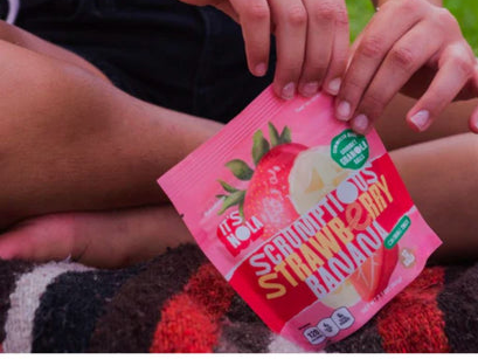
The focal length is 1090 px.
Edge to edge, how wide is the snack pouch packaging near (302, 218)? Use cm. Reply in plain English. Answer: It's about 12.3cm across.
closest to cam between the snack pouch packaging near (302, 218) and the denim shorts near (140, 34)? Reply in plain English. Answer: The snack pouch packaging, by the look of it.
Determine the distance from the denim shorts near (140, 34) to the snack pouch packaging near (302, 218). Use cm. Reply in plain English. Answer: Straight line: 24.8cm.
